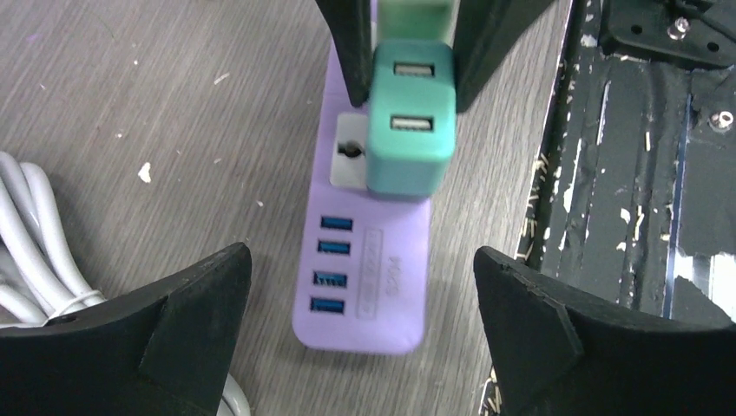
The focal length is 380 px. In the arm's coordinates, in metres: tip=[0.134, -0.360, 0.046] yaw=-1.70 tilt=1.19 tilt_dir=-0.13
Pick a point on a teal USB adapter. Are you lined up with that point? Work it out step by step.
Teal USB adapter: at (410, 143)
Where the gripper would land if it went straight down: (361, 255)
Gap right in the image: about 0.015 m
Gap up in the image: about 0.022 m
Image right, in the arm's axes = (cos(yaw), sin(yaw)) = (cos(-1.70), sin(-1.70)) = (-0.129, -0.992)
Image up, in the arm's axes = (-sin(yaw), cos(yaw)) = (0.992, -0.129)
Move = gap right * image right + gap up * image up = 0.015 * (-0.129, -0.992) + 0.022 * (0.992, -0.129) = (0.020, -0.018) m
Goal = tip + move = (0.134, -0.360) + (0.020, -0.018) = (0.154, -0.378) m
Length of the move = sqrt(0.020^2 + (-0.018)^2) = 0.027 m
Lined up (within 0.02 m)? 0.027 >= 0.02, so no
